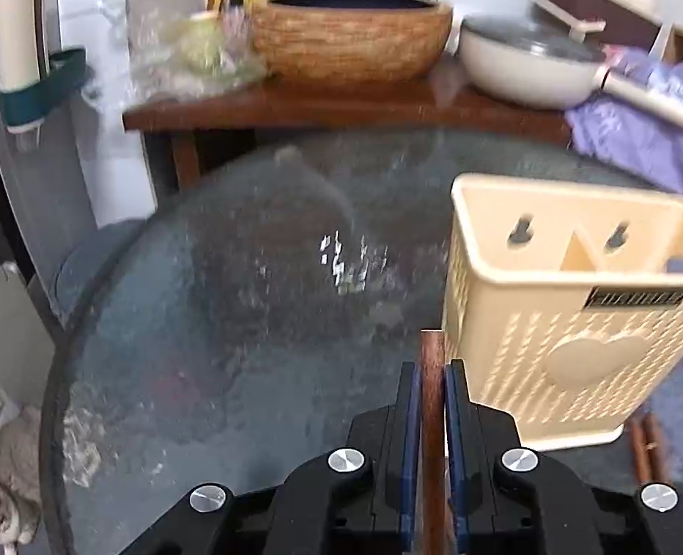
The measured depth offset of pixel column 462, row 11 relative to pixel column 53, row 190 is 22 cm.
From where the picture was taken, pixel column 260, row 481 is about 26 cm away.
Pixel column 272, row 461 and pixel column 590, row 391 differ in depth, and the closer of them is pixel column 590, row 391.
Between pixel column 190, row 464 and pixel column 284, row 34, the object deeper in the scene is pixel column 284, row 34.
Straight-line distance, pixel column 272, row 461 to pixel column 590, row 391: 19 cm.
